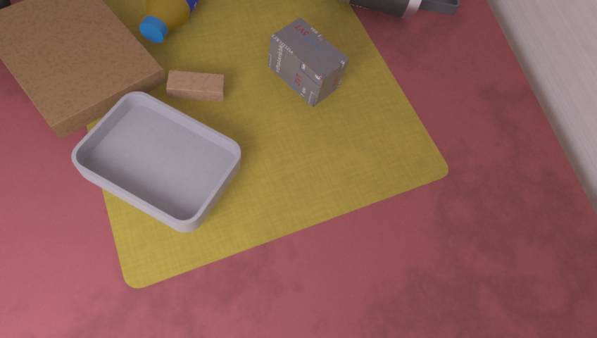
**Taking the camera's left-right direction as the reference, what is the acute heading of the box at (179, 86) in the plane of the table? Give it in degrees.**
1

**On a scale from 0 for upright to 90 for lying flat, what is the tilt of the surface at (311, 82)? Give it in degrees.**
0

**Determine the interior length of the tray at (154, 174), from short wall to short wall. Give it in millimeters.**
141

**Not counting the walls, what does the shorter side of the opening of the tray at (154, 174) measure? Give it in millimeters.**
101

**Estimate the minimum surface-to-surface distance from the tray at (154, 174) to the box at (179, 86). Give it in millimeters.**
21

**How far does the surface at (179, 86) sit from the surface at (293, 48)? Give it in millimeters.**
140

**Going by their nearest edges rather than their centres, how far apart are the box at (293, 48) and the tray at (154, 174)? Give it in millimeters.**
115

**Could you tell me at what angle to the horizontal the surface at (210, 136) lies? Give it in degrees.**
89

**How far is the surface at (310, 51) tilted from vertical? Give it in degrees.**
90

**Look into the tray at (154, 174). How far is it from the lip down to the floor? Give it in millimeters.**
22

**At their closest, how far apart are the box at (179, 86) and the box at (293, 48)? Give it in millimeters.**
62

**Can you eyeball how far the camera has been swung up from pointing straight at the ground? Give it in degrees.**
27

